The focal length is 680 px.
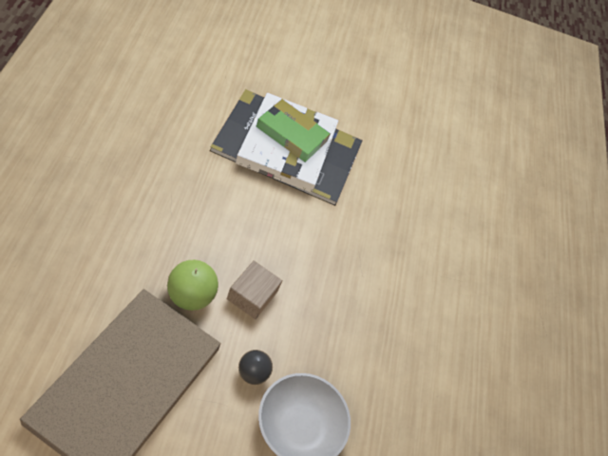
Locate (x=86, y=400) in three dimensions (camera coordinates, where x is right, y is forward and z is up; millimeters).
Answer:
(-245, 770, -195)

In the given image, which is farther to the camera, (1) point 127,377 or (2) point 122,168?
(2) point 122,168

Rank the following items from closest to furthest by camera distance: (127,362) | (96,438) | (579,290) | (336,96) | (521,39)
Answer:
(96,438) → (127,362) → (579,290) → (336,96) → (521,39)

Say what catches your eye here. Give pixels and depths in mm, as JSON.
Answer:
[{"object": "box", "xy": [123, 382], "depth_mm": 792}, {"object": "bowl", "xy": [304, 417], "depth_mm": 841}, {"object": "ball", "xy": [256, 367], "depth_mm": 822}]

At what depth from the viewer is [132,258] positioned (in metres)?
0.910

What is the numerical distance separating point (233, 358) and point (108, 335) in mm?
156

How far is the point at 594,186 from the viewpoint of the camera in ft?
3.958

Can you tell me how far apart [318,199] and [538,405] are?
0.428 meters

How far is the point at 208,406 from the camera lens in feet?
2.703

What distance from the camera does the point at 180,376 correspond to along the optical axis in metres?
0.812

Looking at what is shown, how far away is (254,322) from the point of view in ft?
2.954

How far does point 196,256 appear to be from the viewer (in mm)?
935

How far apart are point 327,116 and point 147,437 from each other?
0.571 metres

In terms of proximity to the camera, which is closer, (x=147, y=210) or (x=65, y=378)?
(x=65, y=378)

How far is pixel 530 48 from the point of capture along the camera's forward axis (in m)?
1.391

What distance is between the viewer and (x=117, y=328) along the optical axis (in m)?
0.826

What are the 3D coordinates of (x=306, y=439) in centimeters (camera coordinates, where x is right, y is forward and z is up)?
(0.3, 82.6, -25.6)

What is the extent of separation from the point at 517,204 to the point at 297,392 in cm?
52.2
